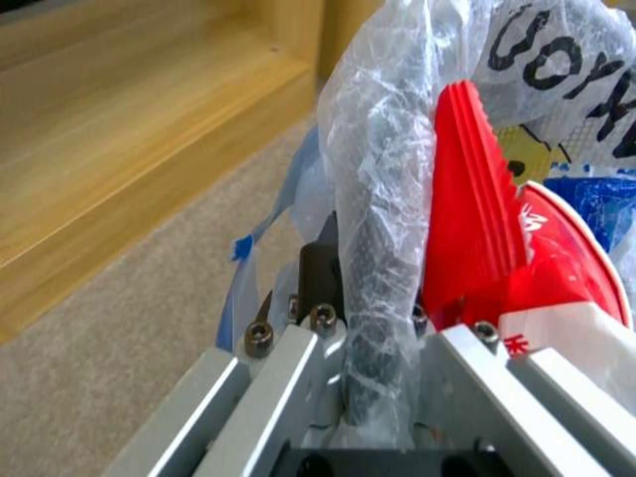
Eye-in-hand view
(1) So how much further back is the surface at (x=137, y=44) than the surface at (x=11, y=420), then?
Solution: ~0.224 m
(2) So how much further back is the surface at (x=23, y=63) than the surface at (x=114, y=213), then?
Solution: ~0.083 m
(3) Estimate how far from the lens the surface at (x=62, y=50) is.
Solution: ~0.575 m
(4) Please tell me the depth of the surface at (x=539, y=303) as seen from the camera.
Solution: ~0.129 m
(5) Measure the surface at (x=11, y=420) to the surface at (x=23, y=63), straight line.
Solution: ~0.437 m
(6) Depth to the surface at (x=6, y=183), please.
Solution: ~0.433 m
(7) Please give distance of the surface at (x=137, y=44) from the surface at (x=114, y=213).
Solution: ~0.294 m
